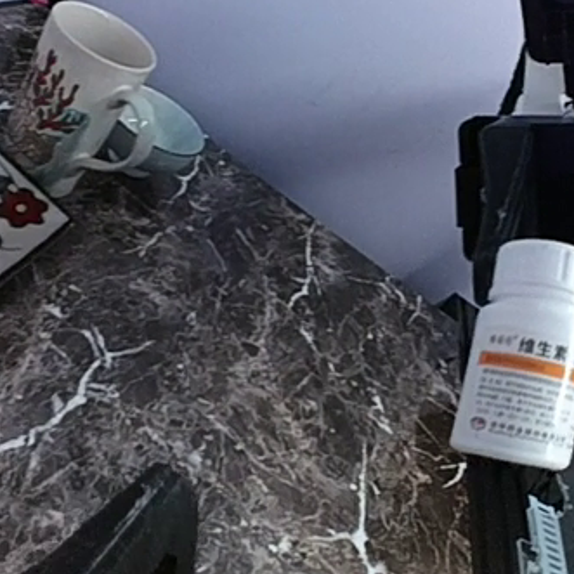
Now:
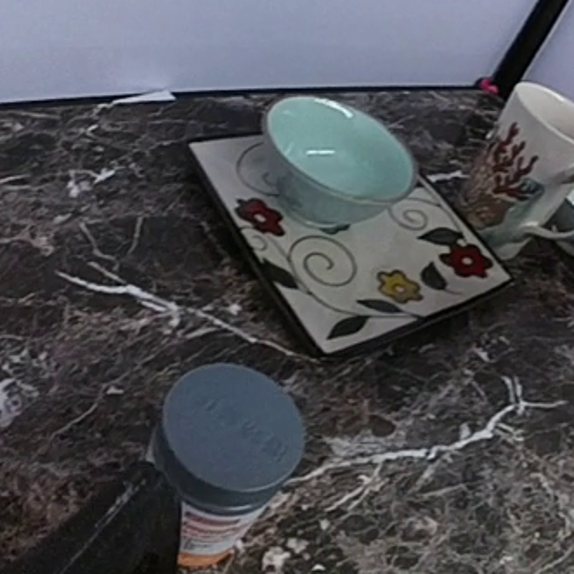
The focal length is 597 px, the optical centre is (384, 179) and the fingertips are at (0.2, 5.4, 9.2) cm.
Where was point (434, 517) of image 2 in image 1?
[56, 508]
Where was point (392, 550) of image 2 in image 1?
[30, 558]
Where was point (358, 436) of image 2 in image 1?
out of view
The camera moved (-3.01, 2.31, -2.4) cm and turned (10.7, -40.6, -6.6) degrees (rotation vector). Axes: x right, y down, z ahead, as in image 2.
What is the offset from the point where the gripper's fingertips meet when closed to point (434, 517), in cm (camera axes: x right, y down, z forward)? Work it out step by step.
Match in image 1: (56, 508)
Lens distortion: large, but it has little effect on this depth
Without the rotation = (56, 508) rotated by (-10.7, 40.6, 6.6) degrees = (458, 598)
Parallax in y = 598 - 517 = 81 px
Pixels from centre = 598 - 179 = 419 px
Depth = (focal length × move down - pixels from centre × move ahead) / parallax = (597 × 2.31 - 419 × (-2.4)) / 81 = (1379.07 - (-1005.6)) / 81 = 2384.67 / 81 = 29.4 cm
Right of the camera ≈ 2.8 cm
Down from the camera ≈ 18.7 cm
From the fingertips = (right, down, depth) - fingertips = (2.8, 18.7, 29.4) - (0.2, 5.4, 9.2) = (2.6, 13.3, 20.2) cm
Between the fingers? no
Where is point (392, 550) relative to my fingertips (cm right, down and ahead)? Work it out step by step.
Match in image 1: (30, 558)
Lens distortion: large, but it has little effect on this depth
Without the rotation = (30, 558) rotated by (-10.7, 40.6, 6.6) degrees = (430, 637)
Parallax in y = 637 - 550 = 87 px
Pixels from centre = 637 - 179 = 458 px
Depth = (focal length × move down - pixels from centre × move ahead) / parallax = (597 × 2.31 - 458 × (-2.4)) / 87 = (1379.07 - (-1099.2)) / 87 = 2478.27 / 87 = 28.5 cm
Right of the camera ≈ 0.5 cm
Down from the camera ≈ 20.4 cm
From the fingertips = (right, down, depth) - fingertips = (0.5, 20.4, 28.5) - (0.2, 5.4, 9.2) = (0.3, 15.0, 19.3) cm
Between the fingers? no
